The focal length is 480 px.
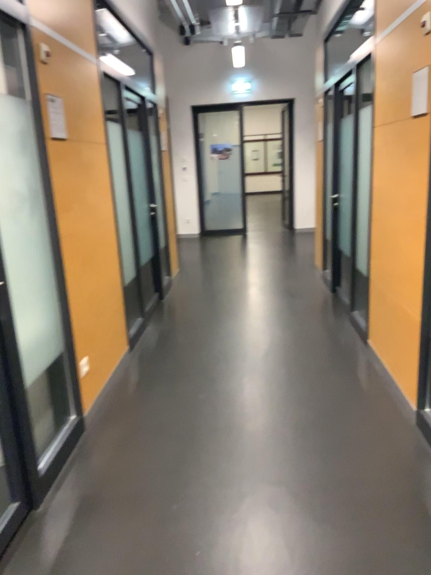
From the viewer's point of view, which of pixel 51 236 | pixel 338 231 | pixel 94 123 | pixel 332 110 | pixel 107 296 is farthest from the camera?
pixel 332 110

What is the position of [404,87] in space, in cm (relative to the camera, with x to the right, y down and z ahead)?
(96, -98, 244)

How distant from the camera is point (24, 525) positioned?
1.99 m

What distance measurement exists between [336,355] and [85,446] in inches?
73.5

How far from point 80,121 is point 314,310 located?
2.67 meters

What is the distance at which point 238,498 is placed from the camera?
2.05 metres

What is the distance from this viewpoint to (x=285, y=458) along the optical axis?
2.31 metres

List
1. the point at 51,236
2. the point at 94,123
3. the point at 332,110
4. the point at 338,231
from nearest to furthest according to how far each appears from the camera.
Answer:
the point at 51,236, the point at 94,123, the point at 338,231, the point at 332,110

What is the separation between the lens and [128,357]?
3.58 meters

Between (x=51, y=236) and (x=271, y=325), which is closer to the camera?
(x=51, y=236)

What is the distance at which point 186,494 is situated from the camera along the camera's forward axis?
210 cm

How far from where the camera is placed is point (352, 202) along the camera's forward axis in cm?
388

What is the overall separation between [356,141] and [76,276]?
2326mm

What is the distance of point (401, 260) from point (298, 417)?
3.42ft

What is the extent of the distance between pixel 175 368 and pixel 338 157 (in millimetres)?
2284

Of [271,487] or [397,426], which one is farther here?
[397,426]

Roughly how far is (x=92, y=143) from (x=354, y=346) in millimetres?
2321

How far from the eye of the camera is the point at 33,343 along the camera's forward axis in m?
2.22

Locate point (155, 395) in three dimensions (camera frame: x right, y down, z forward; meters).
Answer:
(-0.38, 0.72, 3.02)

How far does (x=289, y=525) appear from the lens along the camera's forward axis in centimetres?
189

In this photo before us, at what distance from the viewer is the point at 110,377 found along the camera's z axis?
3264 mm

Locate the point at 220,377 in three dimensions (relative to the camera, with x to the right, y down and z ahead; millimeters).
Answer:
(37, 646, 3225)

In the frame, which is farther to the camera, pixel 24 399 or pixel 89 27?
pixel 89 27
